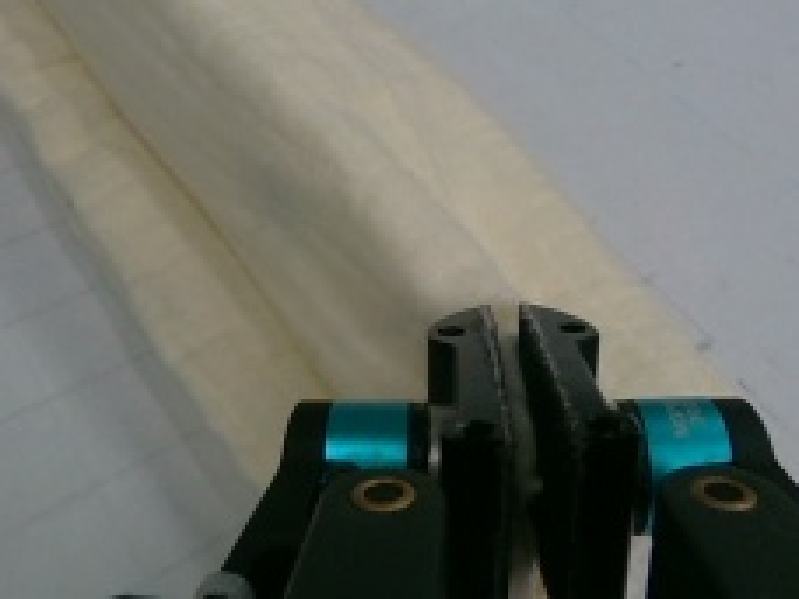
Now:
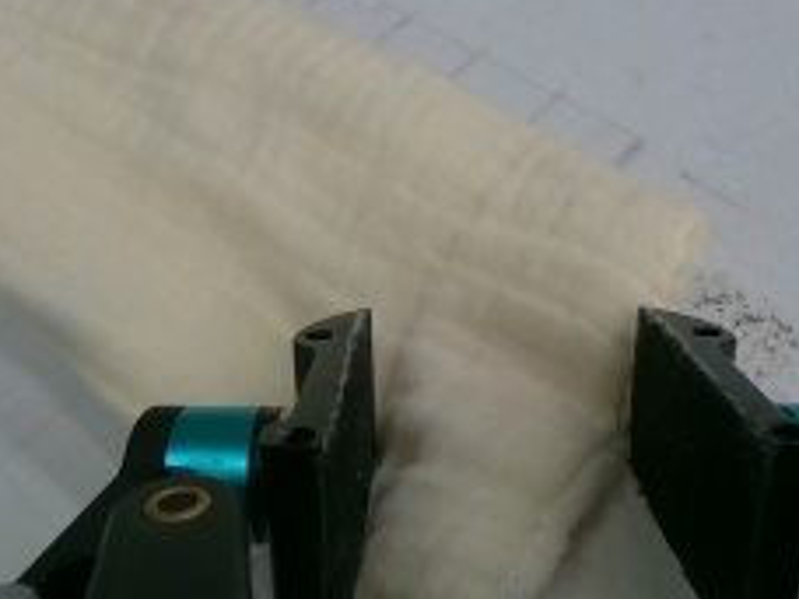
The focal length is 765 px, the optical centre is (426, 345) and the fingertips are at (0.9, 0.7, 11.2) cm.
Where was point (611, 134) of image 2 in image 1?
[687, 328]
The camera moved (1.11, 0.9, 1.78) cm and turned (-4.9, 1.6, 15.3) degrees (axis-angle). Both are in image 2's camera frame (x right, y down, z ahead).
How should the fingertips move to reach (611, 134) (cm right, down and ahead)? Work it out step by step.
Match in image 1: (687, 328)
Lens distortion: small
Corrected for the turn = (687, 328) rotated by (4.9, -1.6, -15.3) degrees = (644, 198)
Parallax in y = 198 - 134 = 64 px
Pixels from centre = 198 - 345 = -147 px
Depth = (focal length * move down - pixels from centre * move ahead) / parallax = (765 * 0.9 - (-147) * 1.78) / 64 = (688.5 - (-261.66)) / 64 = 950.16 / 64 = 14.8 cm
Right of the camera = (x - centre x) * depth / focal length = (611 - 426) * 14.8 / 765 = 3.6 cm
Down from the camera = (y - centre y) * depth / focal length = (134 - 345) * 14.8 / 765 = -4.1 cm
Offset = (right, down, depth) - fingertips = (3.6, -4.1, 14.8) - (0.9, 0.7, 11.2) = (2.7, -4.8, 3.6) cm
Between the fingers? no
